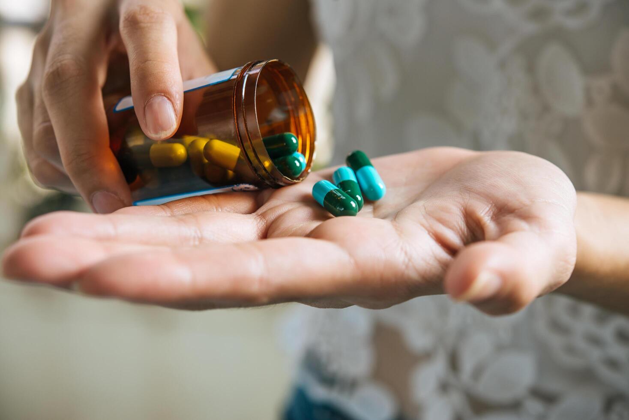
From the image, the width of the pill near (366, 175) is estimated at 0.7 cm.
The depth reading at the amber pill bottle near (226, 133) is 20.5 cm.
